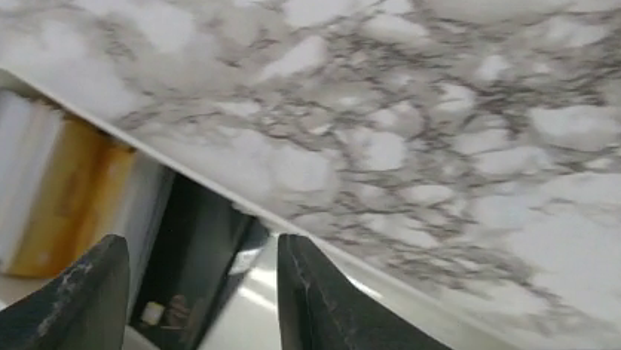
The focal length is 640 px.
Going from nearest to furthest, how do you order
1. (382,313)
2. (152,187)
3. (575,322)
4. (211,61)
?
(382,313)
(575,322)
(152,187)
(211,61)

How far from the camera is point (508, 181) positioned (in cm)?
32.4

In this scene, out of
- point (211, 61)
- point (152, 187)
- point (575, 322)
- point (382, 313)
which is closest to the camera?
point (382, 313)

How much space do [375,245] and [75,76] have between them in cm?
21.4

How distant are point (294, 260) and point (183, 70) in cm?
27.3

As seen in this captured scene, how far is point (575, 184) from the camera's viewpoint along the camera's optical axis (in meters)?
0.318

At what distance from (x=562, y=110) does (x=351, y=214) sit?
4.48 inches

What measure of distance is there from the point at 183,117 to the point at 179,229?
6.8cm

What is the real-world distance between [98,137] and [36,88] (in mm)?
42

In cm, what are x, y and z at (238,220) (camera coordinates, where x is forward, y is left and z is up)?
(34.0, 3.9, -2.4)

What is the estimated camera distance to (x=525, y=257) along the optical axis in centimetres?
31.6

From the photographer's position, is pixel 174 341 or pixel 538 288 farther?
pixel 174 341

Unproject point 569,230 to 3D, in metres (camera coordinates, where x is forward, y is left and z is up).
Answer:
(0.315, -0.119, -0.026)

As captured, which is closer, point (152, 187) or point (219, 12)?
point (152, 187)

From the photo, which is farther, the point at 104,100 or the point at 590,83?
the point at 104,100

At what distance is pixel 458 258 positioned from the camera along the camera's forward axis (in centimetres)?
32.2

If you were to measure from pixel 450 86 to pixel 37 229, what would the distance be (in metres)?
0.228

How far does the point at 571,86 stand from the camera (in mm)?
327

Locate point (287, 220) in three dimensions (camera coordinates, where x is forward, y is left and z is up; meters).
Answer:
(0.345, 0.013, -0.024)

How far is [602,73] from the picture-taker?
1.068 feet

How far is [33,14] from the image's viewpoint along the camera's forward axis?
41.0cm

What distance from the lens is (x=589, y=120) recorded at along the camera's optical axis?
322 millimetres

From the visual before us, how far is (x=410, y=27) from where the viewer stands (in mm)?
351
